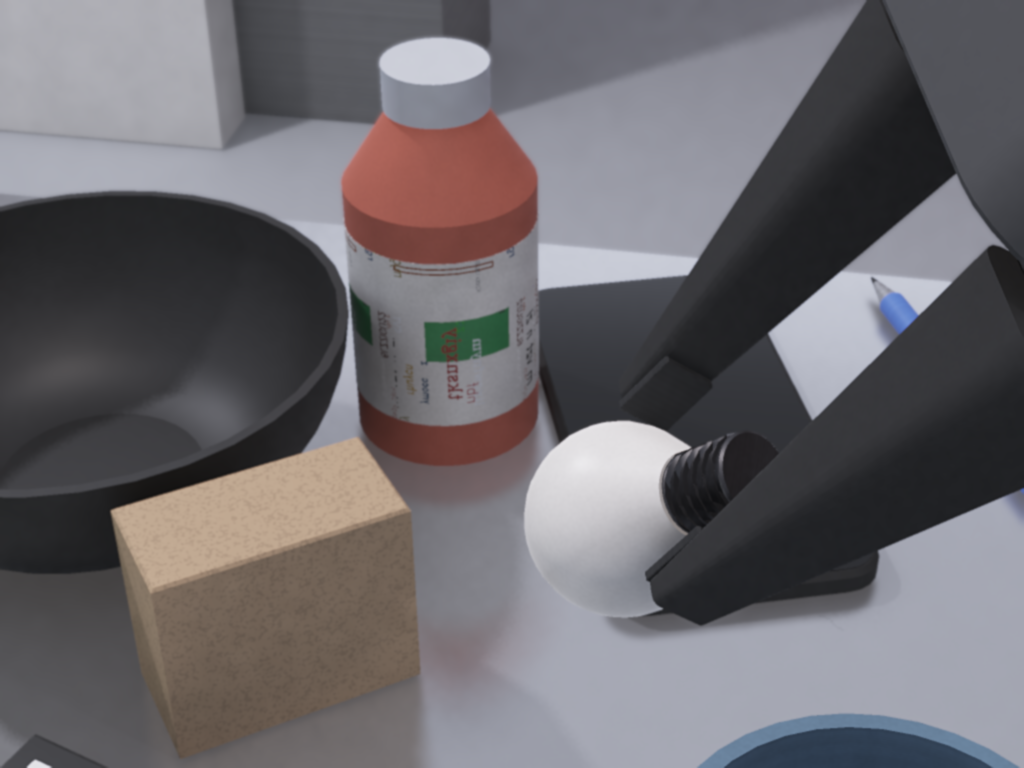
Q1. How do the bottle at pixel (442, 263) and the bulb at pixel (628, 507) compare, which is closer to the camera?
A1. The bulb.

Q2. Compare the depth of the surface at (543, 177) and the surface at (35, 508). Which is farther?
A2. The surface at (543, 177).

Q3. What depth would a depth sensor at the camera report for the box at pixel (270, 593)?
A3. 0.404 m.

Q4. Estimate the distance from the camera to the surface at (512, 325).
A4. 0.495 m.

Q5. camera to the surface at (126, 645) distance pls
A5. 0.452 m.

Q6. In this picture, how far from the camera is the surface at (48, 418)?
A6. 0.527 m.

